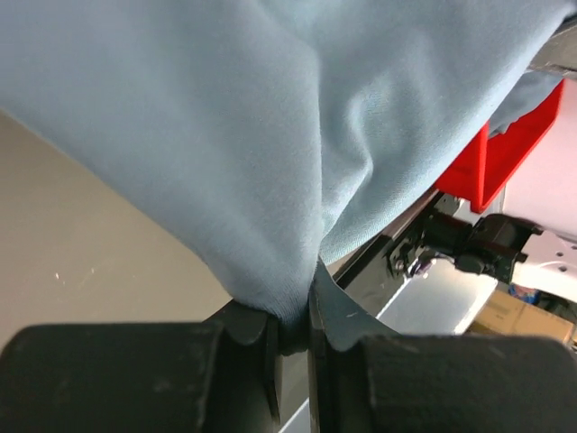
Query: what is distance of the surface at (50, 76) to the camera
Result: Around 0.126 m.
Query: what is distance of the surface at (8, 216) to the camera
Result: Around 0.200 m.
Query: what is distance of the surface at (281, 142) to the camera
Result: Around 0.124 m.
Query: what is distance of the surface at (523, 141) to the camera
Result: Around 0.592 m.
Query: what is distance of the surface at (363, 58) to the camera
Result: Around 0.166 m.
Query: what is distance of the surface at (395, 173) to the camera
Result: Around 0.154 m.
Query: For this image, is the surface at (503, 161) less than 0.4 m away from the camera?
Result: no
